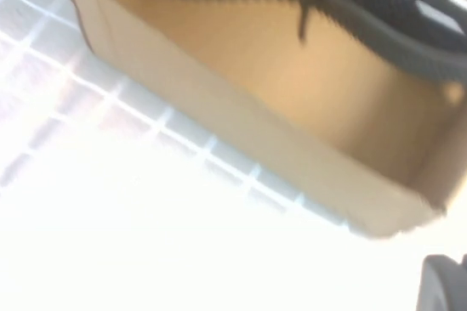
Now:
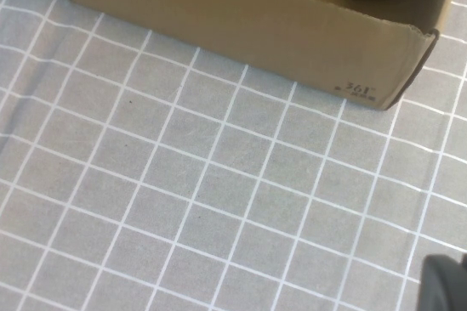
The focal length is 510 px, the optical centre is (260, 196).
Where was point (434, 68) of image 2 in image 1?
hidden
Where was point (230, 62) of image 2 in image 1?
[245, 155]
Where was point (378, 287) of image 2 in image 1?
out of view
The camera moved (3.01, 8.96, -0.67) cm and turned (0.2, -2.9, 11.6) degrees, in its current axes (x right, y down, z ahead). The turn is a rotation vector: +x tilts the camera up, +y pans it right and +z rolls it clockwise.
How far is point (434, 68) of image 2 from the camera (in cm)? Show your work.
Same point in image 1: hidden, so can't triangulate
Depth: about 48.4 cm
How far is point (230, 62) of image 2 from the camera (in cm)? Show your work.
Same point in image 1: (245, 155)
Lens distortion: small
With the camera's turn undone = (245, 155) rotated by (-0.2, 2.9, -11.6) degrees = (263, 158)
Parallax in y = 158 - 62 = 96 px
Pixels from centre = 158 - 196 = -38 px
Depth = (focal length * move down - pixels from centre * move ahead) / parallax = (510 * 8.96 - (-38) * (-0.67)) / 96 = (4569.6 - 25.46) / 96 = 4544.14 / 96 = 47.3 cm
